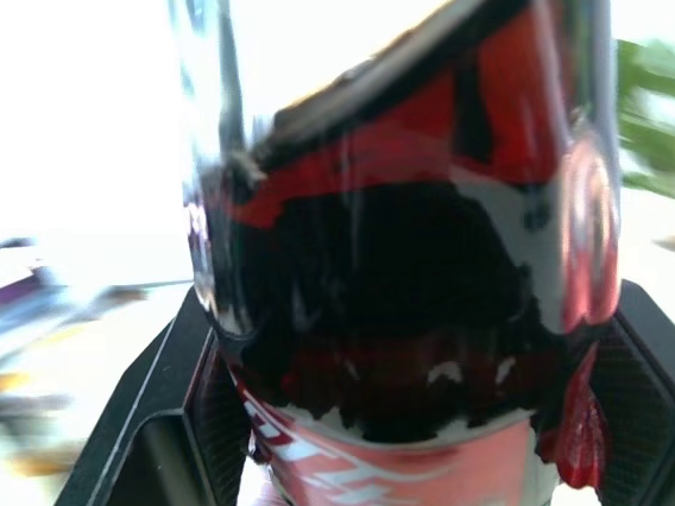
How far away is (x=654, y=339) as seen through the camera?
0.064 m

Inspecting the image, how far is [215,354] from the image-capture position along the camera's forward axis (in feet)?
0.211

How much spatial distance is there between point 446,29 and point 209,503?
6.8 centimetres

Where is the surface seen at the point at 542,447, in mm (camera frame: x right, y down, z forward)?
(28, 27, 65)

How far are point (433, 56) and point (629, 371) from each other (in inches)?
1.93

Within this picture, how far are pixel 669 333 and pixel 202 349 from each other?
64 millimetres

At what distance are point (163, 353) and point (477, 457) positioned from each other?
0.044 metres

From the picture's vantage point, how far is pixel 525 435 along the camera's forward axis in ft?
0.204

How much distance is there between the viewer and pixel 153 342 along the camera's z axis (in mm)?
67

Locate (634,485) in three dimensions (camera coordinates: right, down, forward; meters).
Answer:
(0.039, 0.031, 0.063)

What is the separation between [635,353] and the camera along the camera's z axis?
6.3 cm

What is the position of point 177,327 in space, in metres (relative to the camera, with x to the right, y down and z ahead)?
(-0.024, 0.011, 0.069)

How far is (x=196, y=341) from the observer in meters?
0.066

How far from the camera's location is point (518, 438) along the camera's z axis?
0.062m

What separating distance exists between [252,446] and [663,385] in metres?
0.057

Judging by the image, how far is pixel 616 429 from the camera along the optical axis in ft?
0.217

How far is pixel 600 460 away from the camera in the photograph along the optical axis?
0.068 meters

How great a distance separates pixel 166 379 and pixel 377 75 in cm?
4.6
